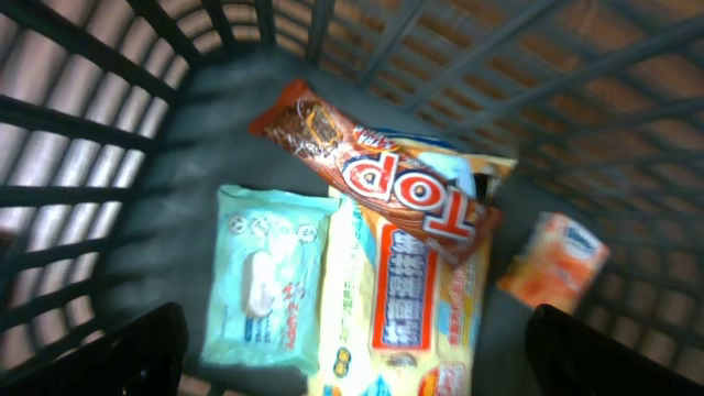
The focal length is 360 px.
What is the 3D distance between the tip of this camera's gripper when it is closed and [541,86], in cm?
13.0

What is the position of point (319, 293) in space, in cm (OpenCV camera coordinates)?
(-2.3, 6.2, 23.5)

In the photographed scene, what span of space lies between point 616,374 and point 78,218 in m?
0.236

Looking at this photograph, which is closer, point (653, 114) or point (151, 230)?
point (653, 114)

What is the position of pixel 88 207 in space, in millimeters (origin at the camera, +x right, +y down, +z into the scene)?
(-148, 5, 196)

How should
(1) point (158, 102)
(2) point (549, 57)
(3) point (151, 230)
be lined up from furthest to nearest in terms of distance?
(3) point (151, 230) > (1) point (158, 102) > (2) point (549, 57)

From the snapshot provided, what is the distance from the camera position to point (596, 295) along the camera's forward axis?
0.285 meters

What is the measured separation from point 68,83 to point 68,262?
0.357ft

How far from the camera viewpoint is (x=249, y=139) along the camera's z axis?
0.829 ft

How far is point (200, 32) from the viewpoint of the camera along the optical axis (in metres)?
0.209

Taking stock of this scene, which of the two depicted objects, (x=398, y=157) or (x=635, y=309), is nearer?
(x=398, y=157)

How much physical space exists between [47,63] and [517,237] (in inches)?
11.57

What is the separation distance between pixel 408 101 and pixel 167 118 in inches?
6.19

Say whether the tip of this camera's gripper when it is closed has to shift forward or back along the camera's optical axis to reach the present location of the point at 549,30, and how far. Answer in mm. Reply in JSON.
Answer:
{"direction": "forward", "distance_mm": 28}

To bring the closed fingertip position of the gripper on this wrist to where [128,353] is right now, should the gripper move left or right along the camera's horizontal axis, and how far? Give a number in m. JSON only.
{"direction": "left", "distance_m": 0.044}

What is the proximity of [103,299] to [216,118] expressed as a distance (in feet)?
0.470

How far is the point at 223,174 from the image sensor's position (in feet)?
0.831

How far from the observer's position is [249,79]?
0.248 m

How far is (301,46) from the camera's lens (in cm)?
22.3

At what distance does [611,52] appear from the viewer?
0.120 m

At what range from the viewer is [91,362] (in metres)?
0.061

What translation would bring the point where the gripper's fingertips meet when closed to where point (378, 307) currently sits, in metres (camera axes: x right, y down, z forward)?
(0.016, 0.037, 0.137)

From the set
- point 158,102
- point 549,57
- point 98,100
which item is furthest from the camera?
point 158,102

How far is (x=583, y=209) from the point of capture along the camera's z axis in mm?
271

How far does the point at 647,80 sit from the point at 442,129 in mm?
126

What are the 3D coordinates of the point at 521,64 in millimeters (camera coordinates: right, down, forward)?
(69, -56, 147)

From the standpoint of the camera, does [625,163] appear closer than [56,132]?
No
